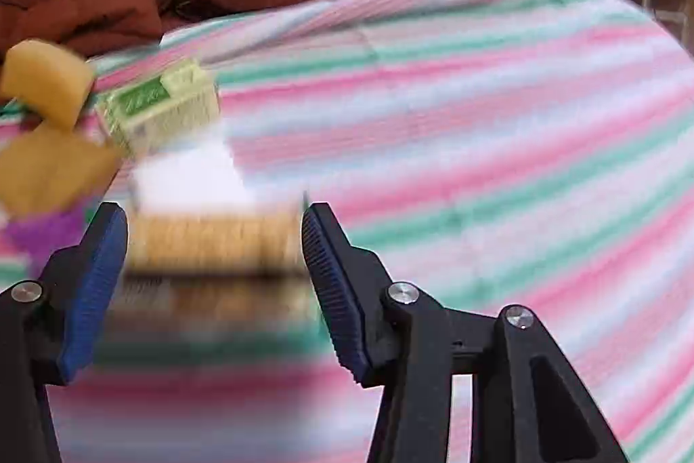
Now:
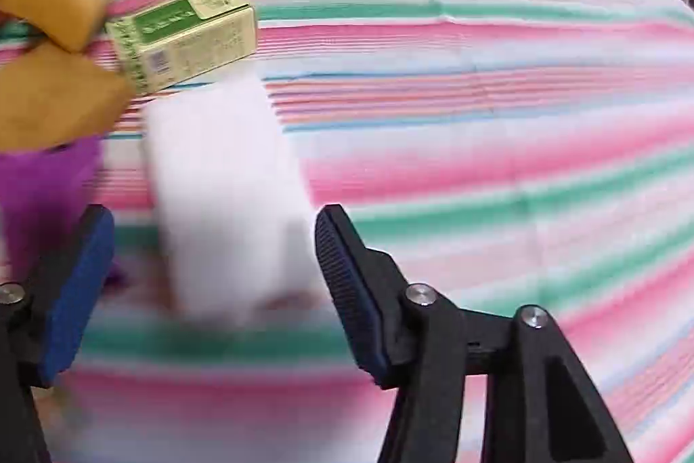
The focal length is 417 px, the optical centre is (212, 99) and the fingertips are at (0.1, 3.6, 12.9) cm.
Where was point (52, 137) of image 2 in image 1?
[56, 201]
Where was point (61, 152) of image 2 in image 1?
[65, 214]
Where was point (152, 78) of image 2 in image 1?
[136, 148]
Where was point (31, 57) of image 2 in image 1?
[33, 135]
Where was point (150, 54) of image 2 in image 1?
[132, 128]
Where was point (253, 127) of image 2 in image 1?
[220, 177]
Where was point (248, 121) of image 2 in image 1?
[215, 172]
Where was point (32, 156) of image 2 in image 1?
[40, 218]
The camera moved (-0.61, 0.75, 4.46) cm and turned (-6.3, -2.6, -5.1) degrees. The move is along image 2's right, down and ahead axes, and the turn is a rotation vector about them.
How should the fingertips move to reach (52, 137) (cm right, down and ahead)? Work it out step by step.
Same point in image 1: (56, 201)
Lens distortion: too large to triangulate
Depth by eye: about 17.1 cm
Right of the camera: about -6.9 cm
Down from the camera: about 1.6 cm
From the fingertips = (right, down, depth) - fingertips = (-6.9, 1.6, 17.1) - (0.1, 3.6, 12.9) = (-7.0, -2.0, 4.2) cm
Between the fingers? no
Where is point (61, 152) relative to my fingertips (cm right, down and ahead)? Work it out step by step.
Same point in image 1: (65, 214)
Lens distortion: too large to triangulate
Depth by eye: about 15.5 cm
Right of the camera: about -5.9 cm
Down from the camera: about 2.1 cm
From the fingertips = (right, down, depth) - fingertips = (-5.9, 2.1, 15.5) - (0.1, 3.6, 12.9) = (-6.0, -1.5, 2.6) cm
Between the fingers? no
